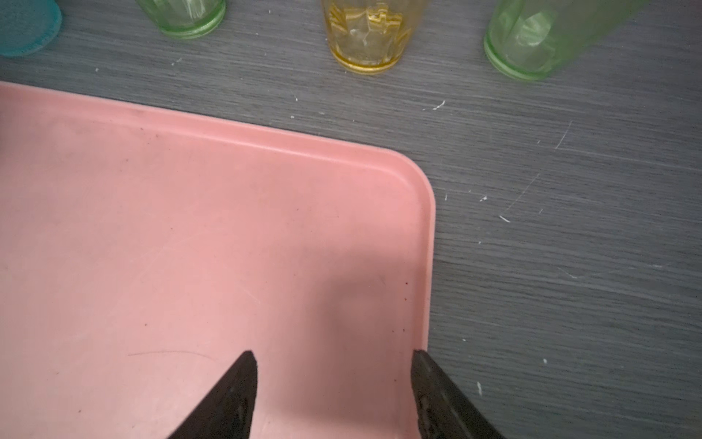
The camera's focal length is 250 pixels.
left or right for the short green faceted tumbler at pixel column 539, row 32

I'm going with right.

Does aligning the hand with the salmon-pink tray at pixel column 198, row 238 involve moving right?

Nope

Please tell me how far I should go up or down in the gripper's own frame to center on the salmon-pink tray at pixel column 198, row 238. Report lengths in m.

Looks like 0.010 meters up.

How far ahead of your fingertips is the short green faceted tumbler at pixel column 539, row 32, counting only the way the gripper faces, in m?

About 0.128 meters along the axis.

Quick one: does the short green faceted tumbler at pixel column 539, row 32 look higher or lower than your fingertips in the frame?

In the frame, the short green faceted tumbler at pixel column 539, row 32 appears higher than the fingertips.

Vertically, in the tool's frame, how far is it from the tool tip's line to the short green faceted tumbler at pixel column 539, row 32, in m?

It's 0.117 meters up.

